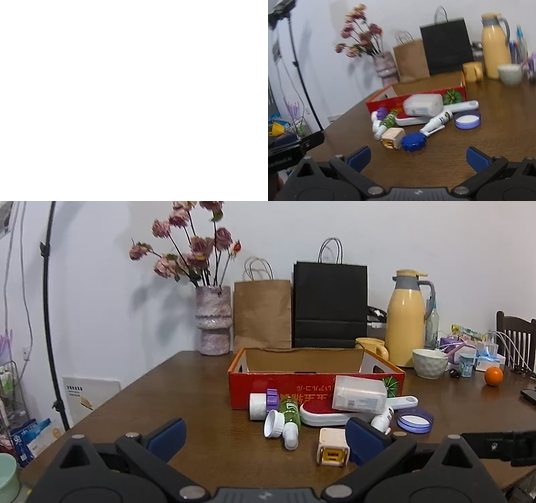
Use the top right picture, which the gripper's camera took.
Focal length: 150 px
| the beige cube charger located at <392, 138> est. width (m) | 0.046 |
